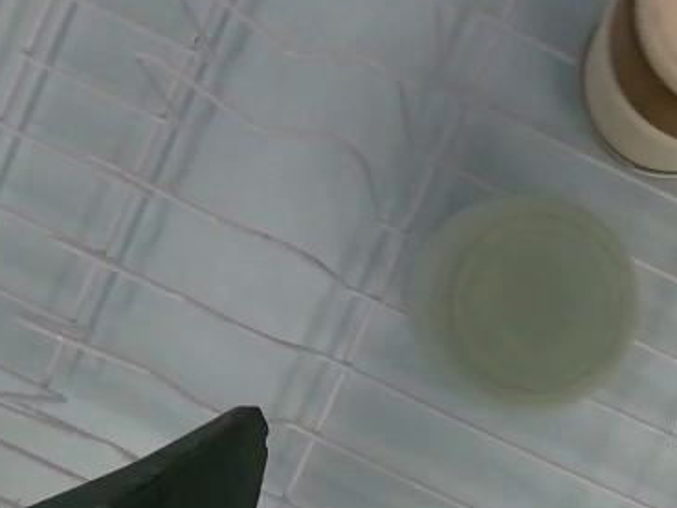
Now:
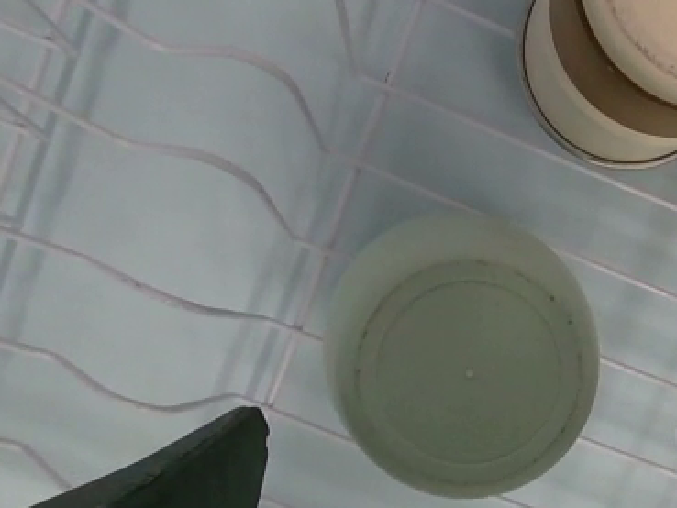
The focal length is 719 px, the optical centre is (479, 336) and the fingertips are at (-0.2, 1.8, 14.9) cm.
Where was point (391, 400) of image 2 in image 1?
[475, 324]
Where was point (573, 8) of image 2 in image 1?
[628, 33]
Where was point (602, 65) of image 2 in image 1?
[650, 79]
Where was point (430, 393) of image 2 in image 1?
[506, 316]
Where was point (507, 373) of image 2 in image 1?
[566, 303]
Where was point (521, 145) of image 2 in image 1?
[577, 154]
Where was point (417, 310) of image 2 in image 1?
[500, 249]
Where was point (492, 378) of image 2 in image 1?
[555, 307]
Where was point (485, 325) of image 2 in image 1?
[552, 266]
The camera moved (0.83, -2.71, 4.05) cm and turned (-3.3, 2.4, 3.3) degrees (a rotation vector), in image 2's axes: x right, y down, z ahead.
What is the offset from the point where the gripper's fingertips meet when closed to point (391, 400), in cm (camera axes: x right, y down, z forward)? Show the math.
Same point in image 1: (475, 324)
Lens distortion: small
With the camera's turn undone = (475, 324) rotated by (3.3, -2.4, -3.3) degrees = (443, 284)
Parallax in y = 284 - 400 = -116 px
Pixels from centre = 284 - 336 = -52 px
Depth = (focal length × move down - pixels from centre × move ahead) / parallax = (719 × (-2.71) - (-52) × 4.05) / (-116) = (-1948.49 - (-210.6)) / (-116) = -1737.89 / (-116) = 15.0 cm
Right of the camera = (x - centre x) × depth / focal length = (391 - 479) × 15.0 / 719 = -1.8 cm
Down from the camera = (y - centre y) × depth / focal length = (400 - 336) × 15.0 / 719 = 1.3 cm
Offset = (right, down, depth) - fingertips = (-1.8, 1.3, 15.0) - (-0.2, 1.8, 14.9) = (-1.6, -0.5, 0.1) cm
Between the fingers? yes
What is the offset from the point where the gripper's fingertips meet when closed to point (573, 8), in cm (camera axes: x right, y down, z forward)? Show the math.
Same point in image 1: (628, 33)
Lens distortion: small
With the camera's turn undone = (628, 33) rotated by (3.3, -2.4, -3.3) degrees = (581, -22)
Parallax in y = -22 - 8 = -30 px
Pixels from centre = -22 - 336 = -358 px
Depth = (focal length × move down - pixels from centre × move ahead) / parallax = (719 × (-2.71) - (-358) × 4.05) / (-30) = (-1948.49 - (-1449.9)) / (-30) = -498.59 / (-30) = 16.6 cm
Right of the camera = (x - centre x) × depth / focal length = (573 - 479) × 16.6 / 719 = 2.2 cm
Down from the camera = (y - centre y) × depth / focal length = (8 - 336) × 16.6 / 719 = -7.6 cm
Offset = (right, down, depth) - fingertips = (2.2, -7.6, 16.6) - (-0.2, 1.8, 14.9) = (2.4, -9.4, 1.7) cm
Between the fingers? no
